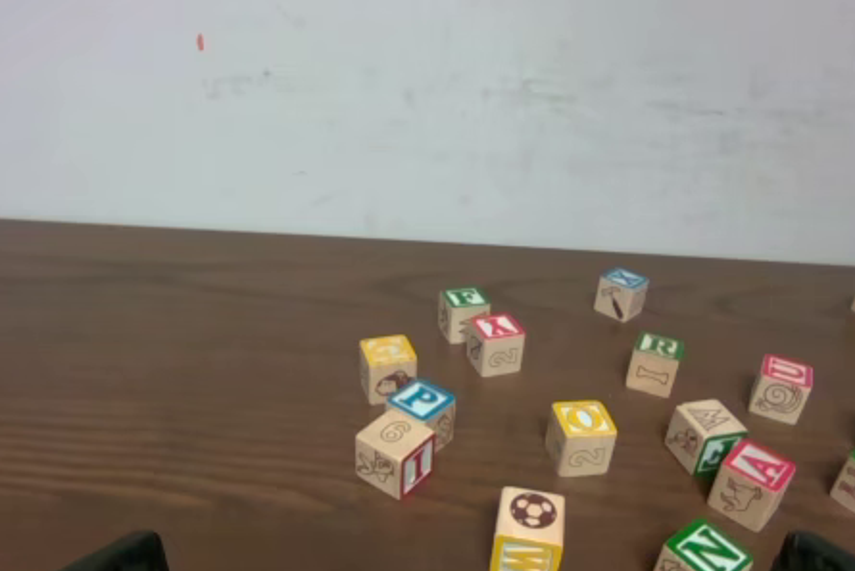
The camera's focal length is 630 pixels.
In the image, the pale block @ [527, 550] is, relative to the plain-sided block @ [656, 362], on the left.
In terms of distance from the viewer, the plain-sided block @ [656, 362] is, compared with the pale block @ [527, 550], farther.
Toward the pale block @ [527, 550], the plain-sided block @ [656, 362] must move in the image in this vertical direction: down.
